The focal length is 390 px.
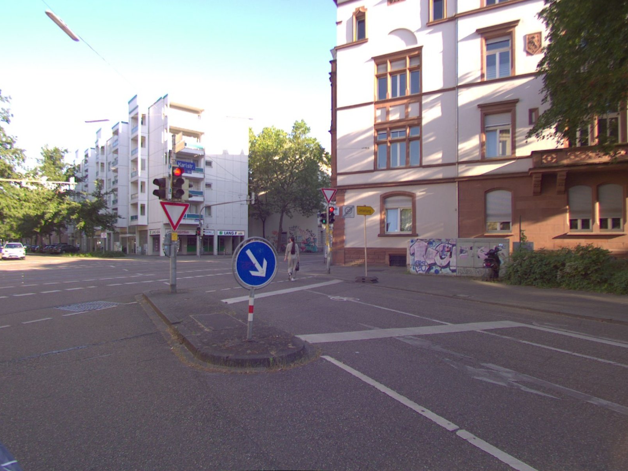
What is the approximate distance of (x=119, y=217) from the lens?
4959cm

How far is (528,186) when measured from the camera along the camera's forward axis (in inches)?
801

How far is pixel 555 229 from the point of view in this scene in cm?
1984

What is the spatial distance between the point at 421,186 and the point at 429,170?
95 cm

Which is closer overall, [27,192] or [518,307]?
[518,307]

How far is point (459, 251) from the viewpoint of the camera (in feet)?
57.4

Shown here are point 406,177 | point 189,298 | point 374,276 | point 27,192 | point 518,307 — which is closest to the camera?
point 189,298

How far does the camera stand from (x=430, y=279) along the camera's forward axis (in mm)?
16477

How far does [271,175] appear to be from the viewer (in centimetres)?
5561

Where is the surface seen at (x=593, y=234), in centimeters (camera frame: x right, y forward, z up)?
(1298, 1916, 6)

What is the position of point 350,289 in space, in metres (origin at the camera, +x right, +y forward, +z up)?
(1.23, 13.41, -1.79)

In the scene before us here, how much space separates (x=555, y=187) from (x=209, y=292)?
688 inches

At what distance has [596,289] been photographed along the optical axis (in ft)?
40.2

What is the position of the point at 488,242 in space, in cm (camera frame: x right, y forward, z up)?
(731, 1697, -29)

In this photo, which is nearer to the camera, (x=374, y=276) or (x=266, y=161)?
(x=374, y=276)

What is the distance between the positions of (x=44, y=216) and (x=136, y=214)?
23.5m

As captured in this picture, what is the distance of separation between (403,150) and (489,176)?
8.65 metres

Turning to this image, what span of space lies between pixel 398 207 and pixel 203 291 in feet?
48.8

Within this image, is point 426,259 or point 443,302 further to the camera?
point 426,259

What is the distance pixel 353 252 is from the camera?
24.1 meters

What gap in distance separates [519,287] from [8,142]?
5614 cm

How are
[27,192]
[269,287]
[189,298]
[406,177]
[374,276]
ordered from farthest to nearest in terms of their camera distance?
[27,192], [406,177], [374,276], [269,287], [189,298]

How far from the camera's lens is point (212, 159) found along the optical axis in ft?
162
